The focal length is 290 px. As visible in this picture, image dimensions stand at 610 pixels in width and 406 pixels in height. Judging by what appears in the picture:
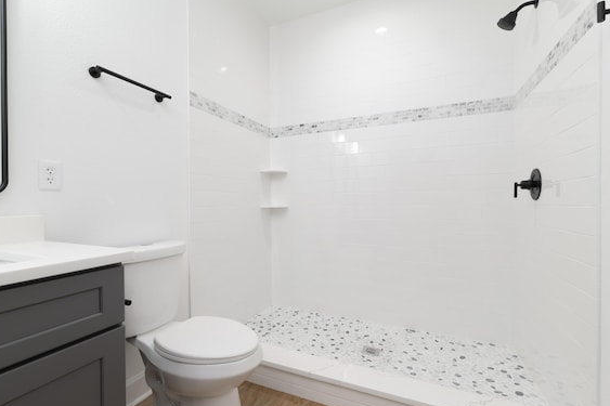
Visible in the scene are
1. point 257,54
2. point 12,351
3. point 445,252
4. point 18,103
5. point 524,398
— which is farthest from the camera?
point 257,54

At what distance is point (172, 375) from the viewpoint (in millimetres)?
987

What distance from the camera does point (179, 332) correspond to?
3.74ft

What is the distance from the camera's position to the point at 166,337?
1095 mm

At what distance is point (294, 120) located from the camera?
244cm

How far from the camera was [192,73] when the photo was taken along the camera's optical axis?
173 centimetres

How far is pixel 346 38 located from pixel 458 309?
2093mm

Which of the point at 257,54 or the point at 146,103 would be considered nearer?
the point at 146,103

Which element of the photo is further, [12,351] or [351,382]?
[351,382]

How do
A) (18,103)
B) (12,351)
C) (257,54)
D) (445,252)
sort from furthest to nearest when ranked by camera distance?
(257,54) > (445,252) > (18,103) > (12,351)

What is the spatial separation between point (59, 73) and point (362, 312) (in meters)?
2.21

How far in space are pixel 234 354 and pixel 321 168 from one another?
1610 mm

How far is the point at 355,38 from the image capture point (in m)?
2.23

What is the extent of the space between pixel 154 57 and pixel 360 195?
155 cm

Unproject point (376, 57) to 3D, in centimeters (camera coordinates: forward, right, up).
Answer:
(217, 52, 106)

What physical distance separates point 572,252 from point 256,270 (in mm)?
1868

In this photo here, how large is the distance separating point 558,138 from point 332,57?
1601 mm

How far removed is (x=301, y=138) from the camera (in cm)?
241

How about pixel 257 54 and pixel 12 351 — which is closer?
pixel 12 351

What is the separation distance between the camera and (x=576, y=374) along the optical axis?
1.09m

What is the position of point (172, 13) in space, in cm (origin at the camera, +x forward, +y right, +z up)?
(163, -73, 105)

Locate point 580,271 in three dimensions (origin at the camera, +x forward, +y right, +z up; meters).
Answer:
(1.08, 0.99, -0.25)

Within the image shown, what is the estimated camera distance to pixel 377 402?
4.37 feet
